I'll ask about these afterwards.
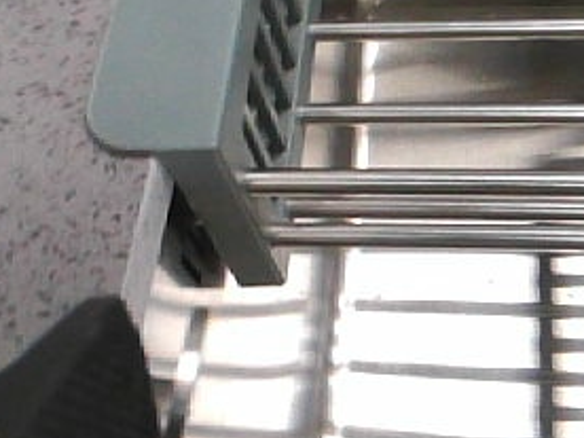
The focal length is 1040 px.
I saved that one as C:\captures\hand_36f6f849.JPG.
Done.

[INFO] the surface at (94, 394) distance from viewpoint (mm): 104
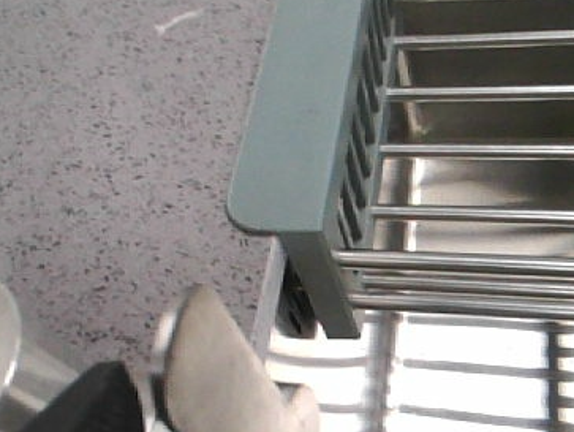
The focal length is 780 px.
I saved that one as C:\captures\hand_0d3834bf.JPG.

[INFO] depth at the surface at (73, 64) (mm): 313
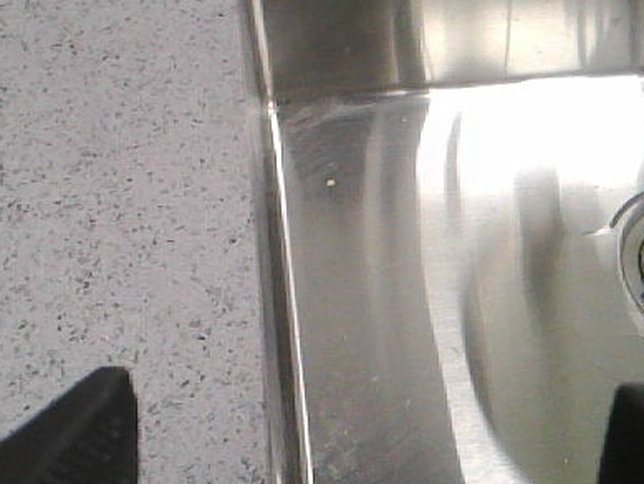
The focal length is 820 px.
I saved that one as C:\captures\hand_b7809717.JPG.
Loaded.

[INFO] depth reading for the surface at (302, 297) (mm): 487
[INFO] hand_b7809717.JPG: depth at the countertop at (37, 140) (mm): 321
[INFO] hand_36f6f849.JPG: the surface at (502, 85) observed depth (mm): 508
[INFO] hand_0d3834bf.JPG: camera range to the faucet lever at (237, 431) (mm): 146
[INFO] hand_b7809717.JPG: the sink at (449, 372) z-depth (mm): 483
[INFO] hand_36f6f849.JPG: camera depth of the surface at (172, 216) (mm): 264
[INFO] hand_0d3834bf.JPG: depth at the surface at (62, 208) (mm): 274
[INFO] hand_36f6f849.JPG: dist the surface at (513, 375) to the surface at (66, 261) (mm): 243
